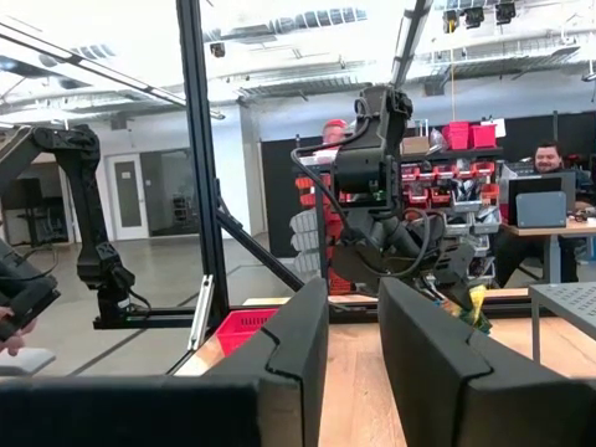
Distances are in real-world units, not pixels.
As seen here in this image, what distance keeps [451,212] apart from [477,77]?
107.17 inches

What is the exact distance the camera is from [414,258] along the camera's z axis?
0.507 m

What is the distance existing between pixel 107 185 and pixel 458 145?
422.9 centimetres

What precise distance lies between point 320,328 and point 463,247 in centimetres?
46.0

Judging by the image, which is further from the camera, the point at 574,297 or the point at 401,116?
the point at 401,116

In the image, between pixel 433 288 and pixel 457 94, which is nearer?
pixel 433 288

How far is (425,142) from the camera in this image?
231.8 centimetres

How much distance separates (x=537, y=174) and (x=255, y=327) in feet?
6.755

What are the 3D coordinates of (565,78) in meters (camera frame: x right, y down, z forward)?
(2.837, -1.533, 4.128)

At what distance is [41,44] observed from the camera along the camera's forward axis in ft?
11.945

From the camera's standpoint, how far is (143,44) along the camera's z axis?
12.933 feet

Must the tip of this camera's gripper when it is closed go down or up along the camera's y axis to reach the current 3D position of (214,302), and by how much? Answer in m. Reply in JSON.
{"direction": "down", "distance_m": 0.135}

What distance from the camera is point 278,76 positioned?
14.926ft

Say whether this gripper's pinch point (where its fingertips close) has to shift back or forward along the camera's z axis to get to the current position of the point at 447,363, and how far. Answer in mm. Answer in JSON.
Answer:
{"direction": "back", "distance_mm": 46}

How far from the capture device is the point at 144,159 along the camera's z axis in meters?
4.937

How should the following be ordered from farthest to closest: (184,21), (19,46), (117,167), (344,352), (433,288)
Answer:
(117,167)
(19,46)
(184,21)
(344,352)
(433,288)

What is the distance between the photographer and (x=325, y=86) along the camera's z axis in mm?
4619

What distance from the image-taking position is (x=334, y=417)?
468mm

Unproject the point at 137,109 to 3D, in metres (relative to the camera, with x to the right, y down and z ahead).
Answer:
(-1.908, -1.353, 4.895)

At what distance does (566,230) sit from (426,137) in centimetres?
88.7

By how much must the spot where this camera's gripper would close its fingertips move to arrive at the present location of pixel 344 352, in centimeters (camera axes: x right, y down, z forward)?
(6.1, 18.9, 54.2)

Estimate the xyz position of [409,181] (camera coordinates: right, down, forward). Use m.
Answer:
(0.677, -0.252, 2.428)

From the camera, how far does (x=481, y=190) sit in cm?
225.1

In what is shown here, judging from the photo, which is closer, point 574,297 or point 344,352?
point 574,297

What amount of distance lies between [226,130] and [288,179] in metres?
1.024

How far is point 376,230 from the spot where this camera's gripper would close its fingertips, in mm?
375

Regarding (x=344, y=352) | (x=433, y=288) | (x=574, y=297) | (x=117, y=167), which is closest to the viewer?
(x=574, y=297)
